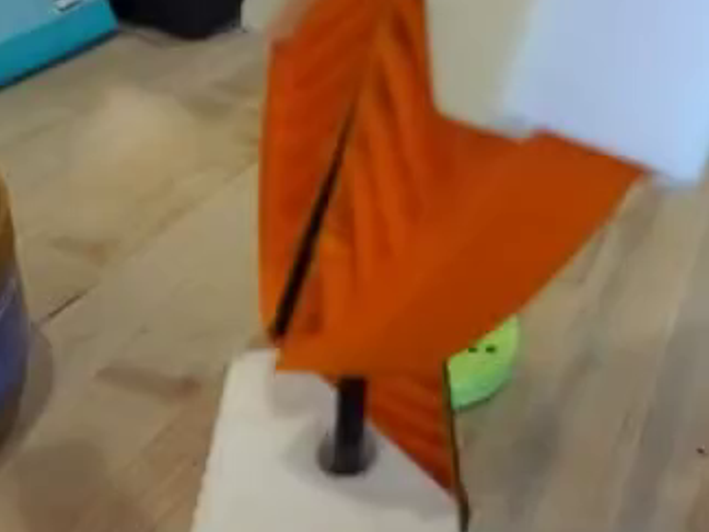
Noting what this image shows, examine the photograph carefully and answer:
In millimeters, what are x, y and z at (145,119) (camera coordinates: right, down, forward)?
(-143, -102, 579)

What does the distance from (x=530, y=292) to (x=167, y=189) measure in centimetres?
41.3

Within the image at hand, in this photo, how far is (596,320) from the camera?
42.9 centimetres

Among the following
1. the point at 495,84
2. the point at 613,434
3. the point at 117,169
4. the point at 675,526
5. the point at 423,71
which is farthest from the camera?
the point at 117,169

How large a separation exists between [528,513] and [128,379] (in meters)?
0.19

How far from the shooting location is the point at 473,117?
0.315 ft

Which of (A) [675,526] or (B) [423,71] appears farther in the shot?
(A) [675,526]

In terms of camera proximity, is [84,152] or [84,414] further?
[84,152]

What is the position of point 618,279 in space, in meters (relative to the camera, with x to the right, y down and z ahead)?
(0.158, 0.008, 0.461)

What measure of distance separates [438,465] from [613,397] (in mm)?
271

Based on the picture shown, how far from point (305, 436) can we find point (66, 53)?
1.945 feet

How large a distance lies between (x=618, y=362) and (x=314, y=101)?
29.7cm

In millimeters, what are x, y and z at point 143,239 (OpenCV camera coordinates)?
(-116, -15, 467)

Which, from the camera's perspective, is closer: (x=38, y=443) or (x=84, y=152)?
(x=38, y=443)

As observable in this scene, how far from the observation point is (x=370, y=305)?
0.13 metres

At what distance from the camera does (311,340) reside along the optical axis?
14.0 cm

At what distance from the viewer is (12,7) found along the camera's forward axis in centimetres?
59.9

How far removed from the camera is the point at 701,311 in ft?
1.44

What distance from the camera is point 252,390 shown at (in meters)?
0.14

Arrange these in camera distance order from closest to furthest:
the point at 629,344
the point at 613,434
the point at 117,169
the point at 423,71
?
the point at 423,71
the point at 613,434
the point at 629,344
the point at 117,169

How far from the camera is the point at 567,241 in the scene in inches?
4.53

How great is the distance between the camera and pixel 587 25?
91 mm

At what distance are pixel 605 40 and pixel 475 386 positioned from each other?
0.950ft
